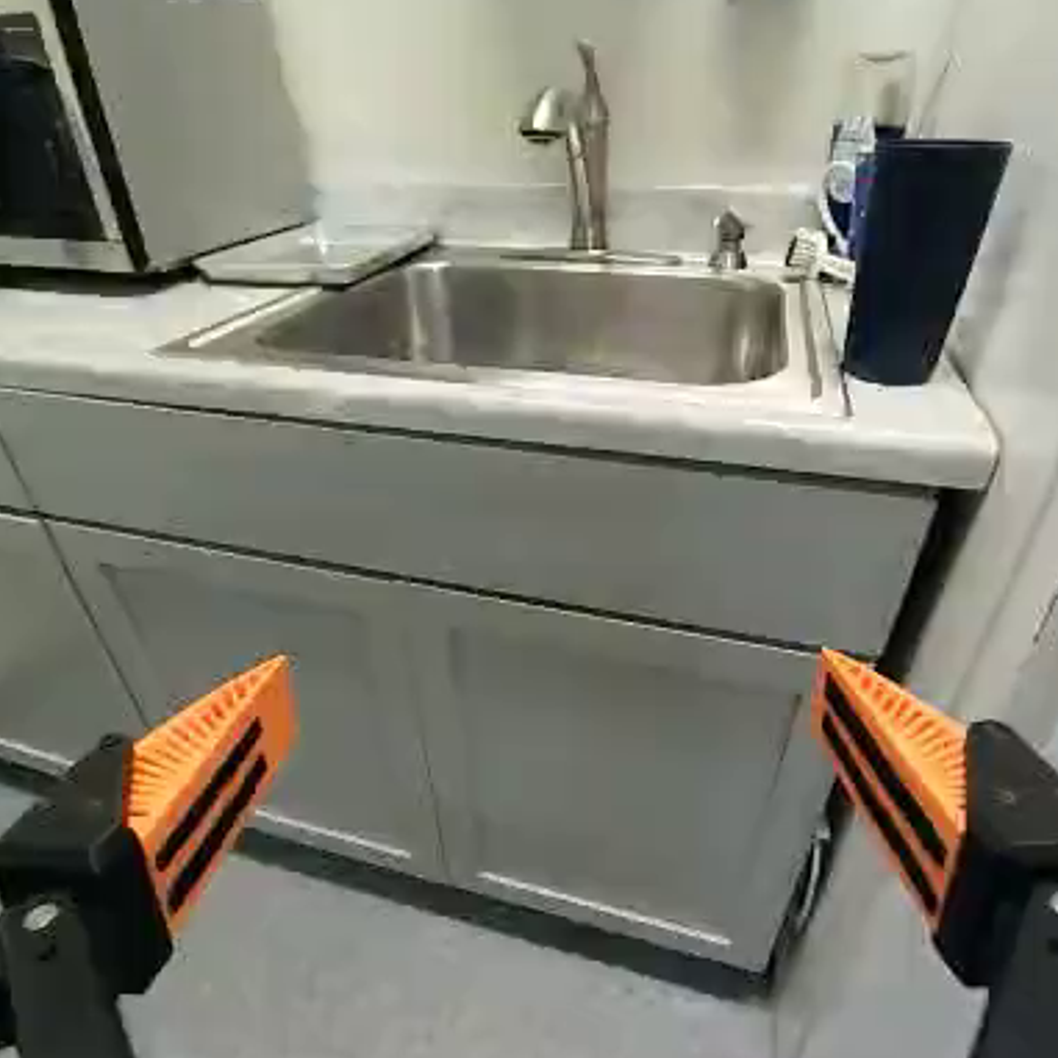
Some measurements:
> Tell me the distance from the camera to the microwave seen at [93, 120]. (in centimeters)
70.6 centimeters
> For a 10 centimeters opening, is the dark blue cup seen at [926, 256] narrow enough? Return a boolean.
true
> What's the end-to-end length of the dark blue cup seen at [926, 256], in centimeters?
17.1 centimeters
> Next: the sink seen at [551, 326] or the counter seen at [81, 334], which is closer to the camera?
the counter
